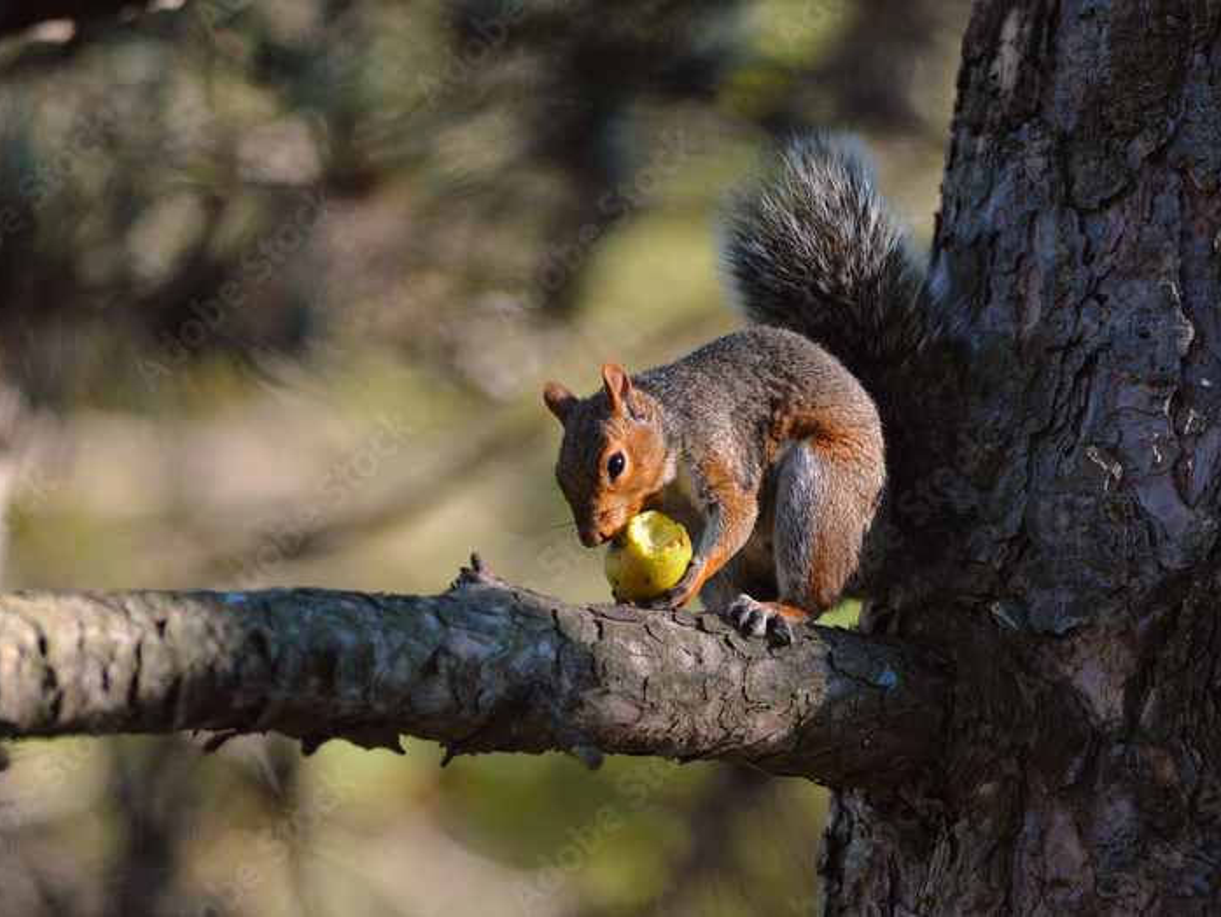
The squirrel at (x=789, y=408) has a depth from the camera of 1043 mm.
